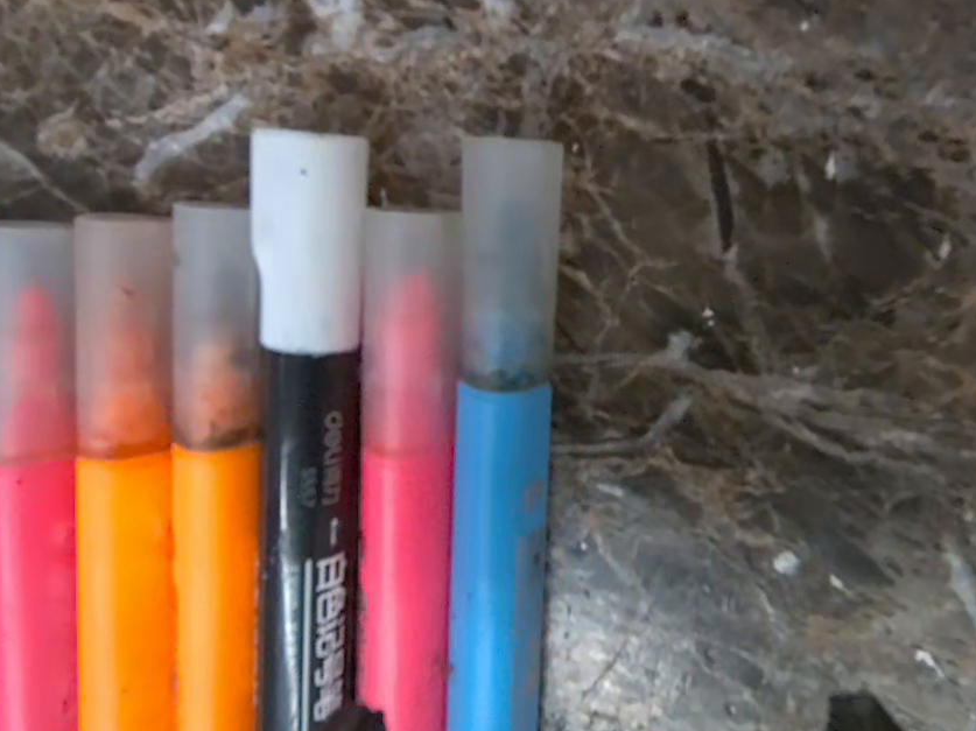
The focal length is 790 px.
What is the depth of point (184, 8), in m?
0.128
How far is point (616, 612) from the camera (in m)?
0.138
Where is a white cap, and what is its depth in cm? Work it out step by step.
Location: (304, 239)
Edges: (306, 354), (310, 133)
Span in pixels = sqrt((310 - 306)^2 + (354 - 133)^2) = 221 px
Physical span ≈ 3.2 cm
Distance from the camera = focal length * physical span / span in pixels = 790 * 3.2 / 221 = 11.4 cm
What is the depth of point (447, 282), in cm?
12.3
